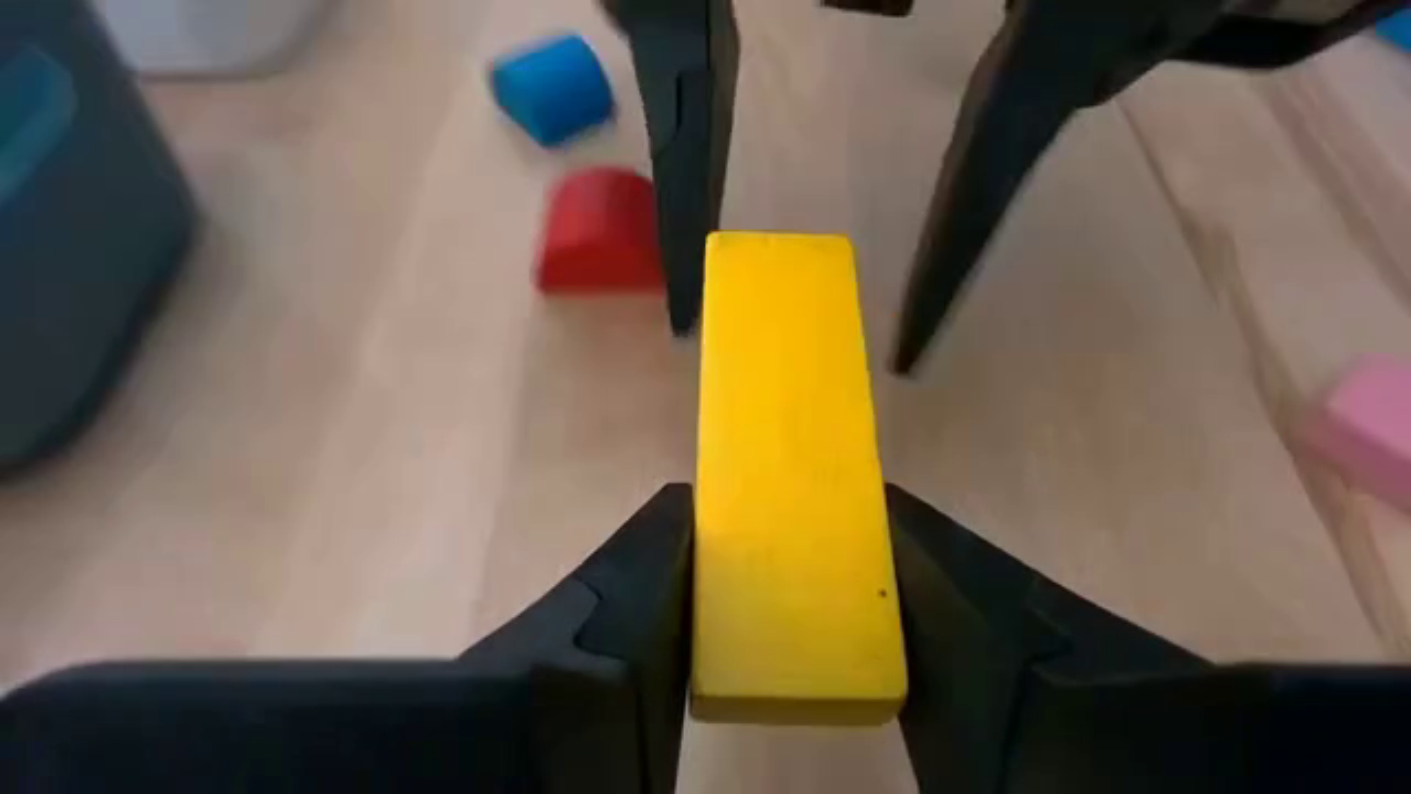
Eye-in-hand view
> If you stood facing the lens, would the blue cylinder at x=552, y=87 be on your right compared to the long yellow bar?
Yes.
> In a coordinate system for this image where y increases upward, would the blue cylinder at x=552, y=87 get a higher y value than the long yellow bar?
Yes.
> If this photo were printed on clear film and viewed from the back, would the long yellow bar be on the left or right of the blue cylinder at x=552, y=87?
Left.
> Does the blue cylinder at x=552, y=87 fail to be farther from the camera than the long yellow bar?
No.
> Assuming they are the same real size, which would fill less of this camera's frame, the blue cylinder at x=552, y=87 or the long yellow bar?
The blue cylinder.
